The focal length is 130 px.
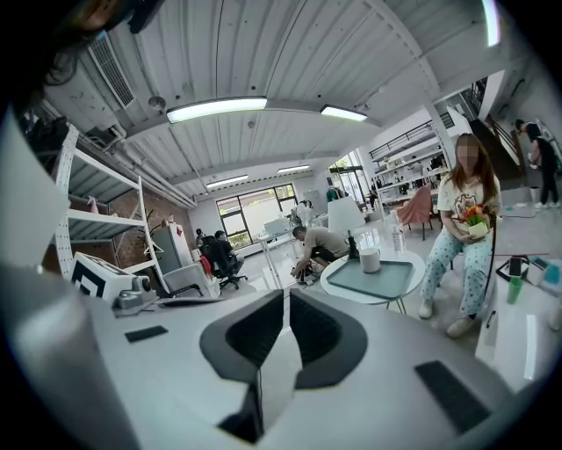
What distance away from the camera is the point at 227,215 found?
4410 millimetres

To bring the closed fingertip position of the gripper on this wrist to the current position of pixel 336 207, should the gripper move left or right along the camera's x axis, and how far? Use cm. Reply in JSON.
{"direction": "right", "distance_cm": 28.4}

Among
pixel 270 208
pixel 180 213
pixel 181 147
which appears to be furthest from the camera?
pixel 270 208

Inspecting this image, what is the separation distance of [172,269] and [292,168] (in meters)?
4.091

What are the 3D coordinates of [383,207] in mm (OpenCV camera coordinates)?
(2890, -462, 3353)

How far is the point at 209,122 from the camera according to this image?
1687 millimetres

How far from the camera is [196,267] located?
50.32 inches

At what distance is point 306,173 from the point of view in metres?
5.239

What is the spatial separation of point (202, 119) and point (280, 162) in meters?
2.470

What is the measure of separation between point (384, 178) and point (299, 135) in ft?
8.684

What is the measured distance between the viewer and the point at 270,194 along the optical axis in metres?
4.827

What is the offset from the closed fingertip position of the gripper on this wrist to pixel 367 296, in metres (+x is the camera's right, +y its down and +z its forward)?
(0.298, 0.203, 0.281)

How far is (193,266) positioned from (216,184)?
2.730 metres

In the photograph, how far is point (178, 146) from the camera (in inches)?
73.06

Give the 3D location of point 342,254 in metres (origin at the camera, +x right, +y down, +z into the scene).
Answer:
(0.787, 0.421, 1.709)

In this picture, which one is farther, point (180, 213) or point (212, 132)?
point (180, 213)

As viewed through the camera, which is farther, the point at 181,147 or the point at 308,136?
the point at 308,136

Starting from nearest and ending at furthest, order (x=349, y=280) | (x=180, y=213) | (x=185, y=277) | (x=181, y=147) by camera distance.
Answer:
(x=349, y=280)
(x=185, y=277)
(x=181, y=147)
(x=180, y=213)

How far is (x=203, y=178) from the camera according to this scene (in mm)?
3322

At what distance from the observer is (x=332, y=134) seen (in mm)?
3166

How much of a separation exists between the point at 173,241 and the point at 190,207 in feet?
9.655

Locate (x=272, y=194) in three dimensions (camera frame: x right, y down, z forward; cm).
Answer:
(-43.7, -107.5, 484.3)

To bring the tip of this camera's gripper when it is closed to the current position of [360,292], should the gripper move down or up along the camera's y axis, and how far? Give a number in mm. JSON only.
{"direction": "down", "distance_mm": 203}

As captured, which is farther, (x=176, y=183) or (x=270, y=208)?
(x=270, y=208)

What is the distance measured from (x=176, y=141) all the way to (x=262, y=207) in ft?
10.779

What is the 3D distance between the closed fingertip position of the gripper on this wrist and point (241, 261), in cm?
285.0

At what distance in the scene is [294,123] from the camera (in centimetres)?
242.3
